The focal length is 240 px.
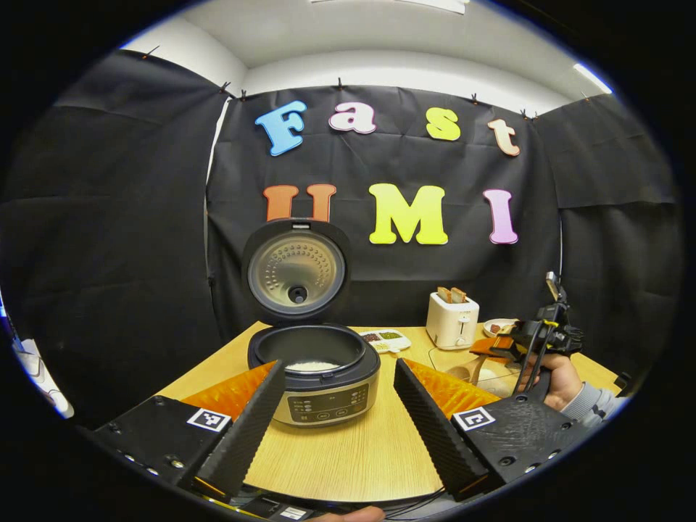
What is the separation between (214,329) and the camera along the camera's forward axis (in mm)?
883

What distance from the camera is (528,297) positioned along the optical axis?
78.8cm

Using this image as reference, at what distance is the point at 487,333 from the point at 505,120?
48.85 inches

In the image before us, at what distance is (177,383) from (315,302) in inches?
15.12

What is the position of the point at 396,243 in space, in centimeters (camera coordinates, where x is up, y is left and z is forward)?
(7.8, -19.6, 91.2)

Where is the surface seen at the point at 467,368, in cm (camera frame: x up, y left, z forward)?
(-22.1, -21.8, 33.9)

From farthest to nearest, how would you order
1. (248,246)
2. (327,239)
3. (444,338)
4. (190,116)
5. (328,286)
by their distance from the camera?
(190,116), (444,338), (328,286), (327,239), (248,246)

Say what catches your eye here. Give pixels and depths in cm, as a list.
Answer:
- rice cooker (322,388): 26.4 cm

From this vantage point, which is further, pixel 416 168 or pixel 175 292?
pixel 416 168

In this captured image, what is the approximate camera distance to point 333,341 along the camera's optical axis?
0.446m

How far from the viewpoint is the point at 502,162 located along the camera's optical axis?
84.5 centimetres

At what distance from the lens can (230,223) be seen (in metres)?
0.879

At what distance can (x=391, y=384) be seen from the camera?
0.428 m

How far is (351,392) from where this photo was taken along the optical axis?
28.0 cm

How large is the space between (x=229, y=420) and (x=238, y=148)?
3.776ft

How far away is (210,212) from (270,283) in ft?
2.260

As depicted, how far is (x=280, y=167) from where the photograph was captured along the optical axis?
902mm

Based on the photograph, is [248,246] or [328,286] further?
[328,286]
